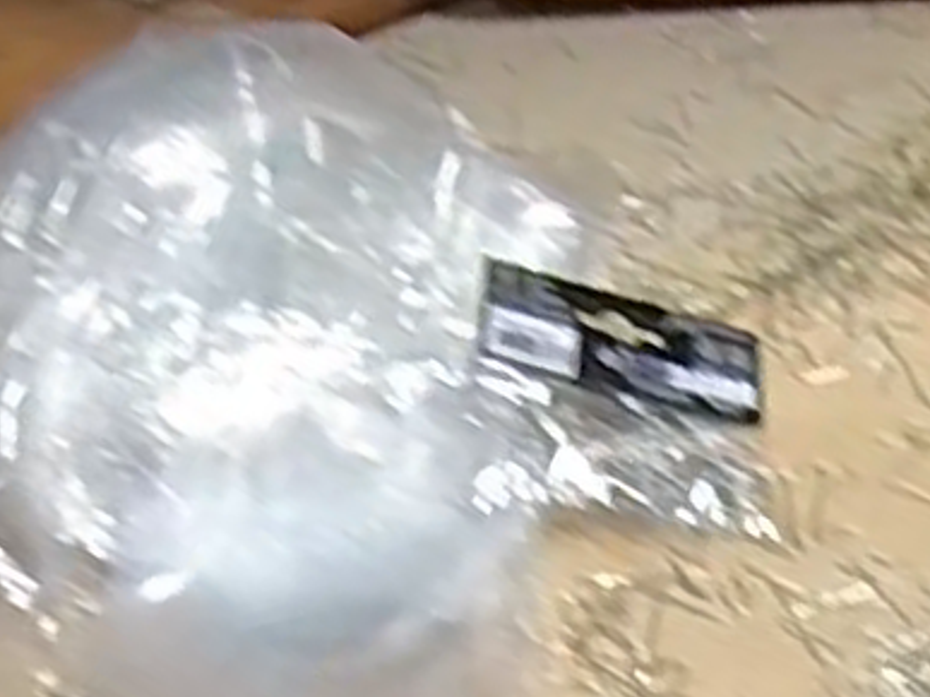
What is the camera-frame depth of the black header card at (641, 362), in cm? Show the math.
Opposite edges: (479, 310), (763, 390)
Actual size across the view ≈ 9.7 cm
Apparent size = √((763 - 479)² + (390 - 310)²) = 295 px
Focal length ≈ 1640 px
Distance from the camera = focal length · actual size / apparent size = 1640 · 9.7 / 295 = 53.9 cm
